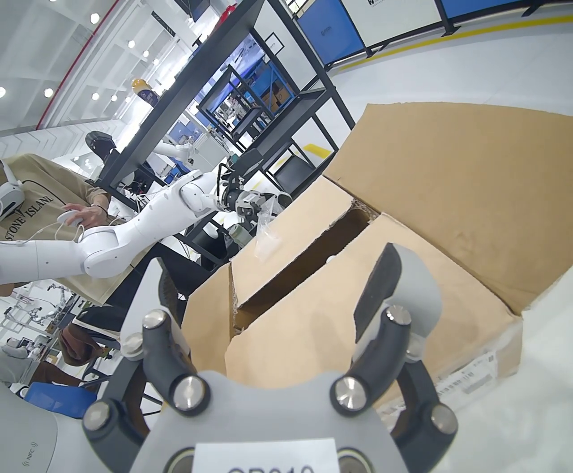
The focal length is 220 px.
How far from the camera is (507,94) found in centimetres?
106.0

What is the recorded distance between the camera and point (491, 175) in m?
0.15

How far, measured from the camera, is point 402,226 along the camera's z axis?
188 mm

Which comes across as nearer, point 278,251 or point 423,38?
point 278,251

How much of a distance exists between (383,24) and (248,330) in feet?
11.04

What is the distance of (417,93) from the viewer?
158.7cm

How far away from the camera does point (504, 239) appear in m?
0.13

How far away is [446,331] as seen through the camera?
0.13 meters

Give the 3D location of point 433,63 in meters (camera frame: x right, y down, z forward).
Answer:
(1.280, -1.432, 1.699)

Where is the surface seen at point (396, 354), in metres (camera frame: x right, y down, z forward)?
(0.036, 0.038, 0.066)

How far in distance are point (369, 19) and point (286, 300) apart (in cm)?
342.3

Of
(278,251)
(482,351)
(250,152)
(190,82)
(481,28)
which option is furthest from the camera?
(481,28)

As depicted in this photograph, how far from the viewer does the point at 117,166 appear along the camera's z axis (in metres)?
0.69

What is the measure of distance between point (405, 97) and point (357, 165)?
75.30 inches

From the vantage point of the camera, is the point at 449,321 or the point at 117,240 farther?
the point at 117,240

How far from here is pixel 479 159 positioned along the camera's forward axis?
158mm

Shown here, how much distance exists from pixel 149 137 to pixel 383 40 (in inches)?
120.85

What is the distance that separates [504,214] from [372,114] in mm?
231

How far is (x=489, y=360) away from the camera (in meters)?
0.14

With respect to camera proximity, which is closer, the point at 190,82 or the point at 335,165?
the point at 335,165

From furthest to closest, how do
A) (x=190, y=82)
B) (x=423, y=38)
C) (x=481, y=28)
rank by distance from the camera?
(x=423, y=38)
(x=481, y=28)
(x=190, y=82)

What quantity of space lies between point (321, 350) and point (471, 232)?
0.14 meters

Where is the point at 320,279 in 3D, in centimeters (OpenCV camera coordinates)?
(3.8, 4.6, 21.2)
